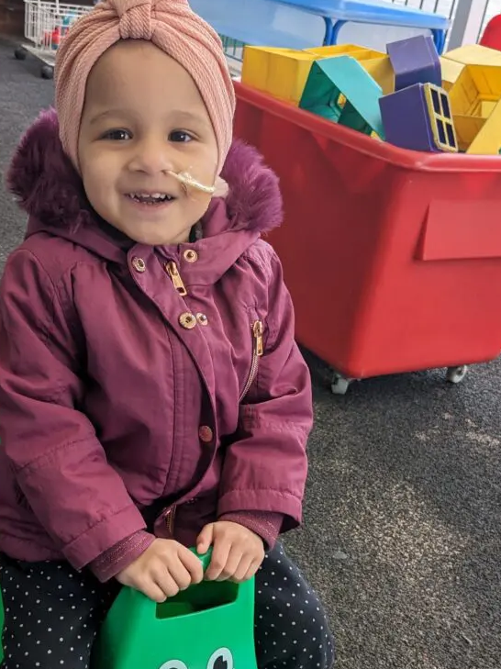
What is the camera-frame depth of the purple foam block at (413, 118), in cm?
129.5
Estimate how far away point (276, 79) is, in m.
1.539
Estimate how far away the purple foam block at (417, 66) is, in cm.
139.6
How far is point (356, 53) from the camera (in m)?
1.475
